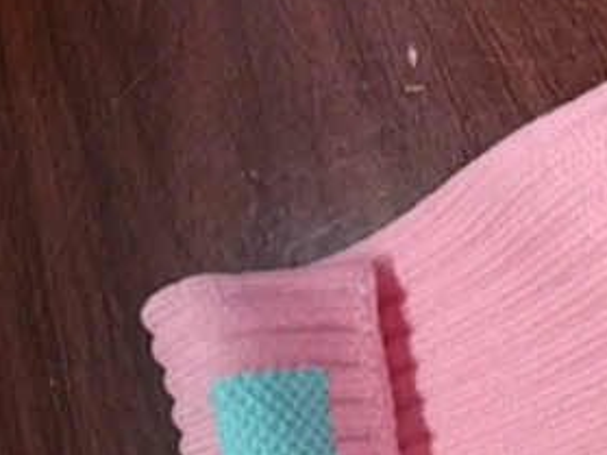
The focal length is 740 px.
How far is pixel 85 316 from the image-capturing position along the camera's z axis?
139 millimetres

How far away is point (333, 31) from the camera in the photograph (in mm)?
120

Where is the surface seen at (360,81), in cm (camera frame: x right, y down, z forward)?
(0.9, -2.3, 11.5)

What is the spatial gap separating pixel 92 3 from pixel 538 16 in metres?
0.10

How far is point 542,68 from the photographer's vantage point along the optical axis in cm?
9.9

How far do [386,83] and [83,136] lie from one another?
70 mm

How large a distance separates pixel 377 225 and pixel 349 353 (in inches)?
0.92

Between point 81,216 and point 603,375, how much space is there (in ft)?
0.35

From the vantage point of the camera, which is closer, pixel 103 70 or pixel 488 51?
pixel 488 51

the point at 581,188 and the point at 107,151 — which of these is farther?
the point at 107,151

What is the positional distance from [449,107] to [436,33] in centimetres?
1.3

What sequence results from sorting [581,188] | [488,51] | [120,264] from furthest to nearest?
1. [120,264]
2. [488,51]
3. [581,188]

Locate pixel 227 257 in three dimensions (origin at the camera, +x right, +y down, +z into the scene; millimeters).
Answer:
(-13, 5, 123)

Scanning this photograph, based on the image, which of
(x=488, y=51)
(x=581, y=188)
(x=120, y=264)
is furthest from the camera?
(x=120, y=264)

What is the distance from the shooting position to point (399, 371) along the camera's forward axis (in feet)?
0.32

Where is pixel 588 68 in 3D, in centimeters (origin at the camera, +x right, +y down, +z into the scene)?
(3.9, -2.2, 9.5)

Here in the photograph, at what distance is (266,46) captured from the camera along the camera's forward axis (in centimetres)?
12.8

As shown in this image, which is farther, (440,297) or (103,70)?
(103,70)

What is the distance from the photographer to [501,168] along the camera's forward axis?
3.55 inches

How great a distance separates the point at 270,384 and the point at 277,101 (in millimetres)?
55

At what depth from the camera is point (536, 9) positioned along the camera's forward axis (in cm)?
10.1

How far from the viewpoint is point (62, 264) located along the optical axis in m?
0.15

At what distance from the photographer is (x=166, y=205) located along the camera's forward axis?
133mm
